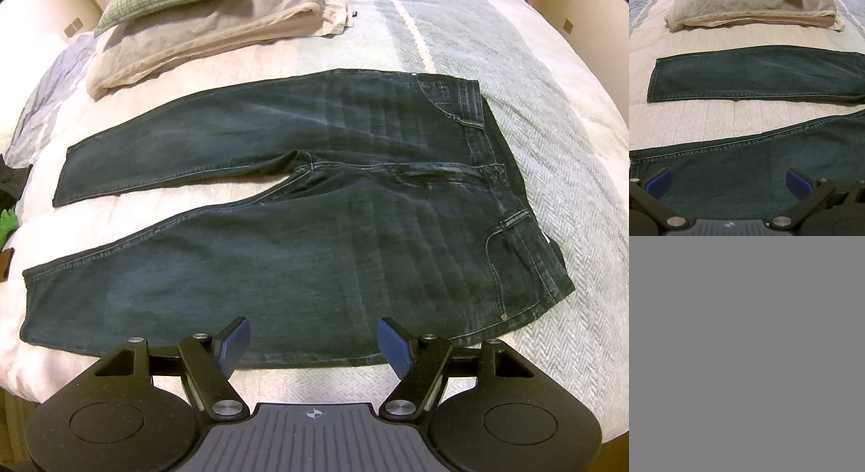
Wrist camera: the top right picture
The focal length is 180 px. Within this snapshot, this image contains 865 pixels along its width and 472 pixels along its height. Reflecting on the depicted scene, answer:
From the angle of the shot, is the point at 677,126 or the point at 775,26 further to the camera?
the point at 775,26

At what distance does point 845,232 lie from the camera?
49 mm

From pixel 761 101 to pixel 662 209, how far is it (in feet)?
1.32

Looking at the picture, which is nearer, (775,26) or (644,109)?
(644,109)

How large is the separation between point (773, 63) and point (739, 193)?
0.37m

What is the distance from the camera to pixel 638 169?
35.5cm

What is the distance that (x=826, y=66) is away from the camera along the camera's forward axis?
508 mm

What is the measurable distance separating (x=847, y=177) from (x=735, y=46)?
0.50 metres

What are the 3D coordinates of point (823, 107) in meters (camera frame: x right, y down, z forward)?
(0.200, -0.032, 0.442)

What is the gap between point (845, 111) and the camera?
1.424ft

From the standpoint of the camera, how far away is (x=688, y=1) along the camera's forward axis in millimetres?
588

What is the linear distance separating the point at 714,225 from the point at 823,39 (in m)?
0.70

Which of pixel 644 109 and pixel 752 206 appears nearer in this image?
pixel 752 206

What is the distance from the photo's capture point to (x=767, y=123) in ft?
1.37

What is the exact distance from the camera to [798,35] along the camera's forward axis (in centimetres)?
59.8

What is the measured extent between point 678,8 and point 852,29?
757mm

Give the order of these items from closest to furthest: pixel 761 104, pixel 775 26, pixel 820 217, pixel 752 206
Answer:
pixel 820 217, pixel 752 206, pixel 761 104, pixel 775 26

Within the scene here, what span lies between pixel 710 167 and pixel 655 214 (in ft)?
1.02

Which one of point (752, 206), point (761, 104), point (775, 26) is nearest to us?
point (752, 206)

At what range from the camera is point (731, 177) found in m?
0.35

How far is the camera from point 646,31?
0.67 m

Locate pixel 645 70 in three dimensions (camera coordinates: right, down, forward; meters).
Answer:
(-0.353, -0.176, 0.545)

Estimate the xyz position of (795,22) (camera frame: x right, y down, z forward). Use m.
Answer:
(0.195, -0.384, 0.624)
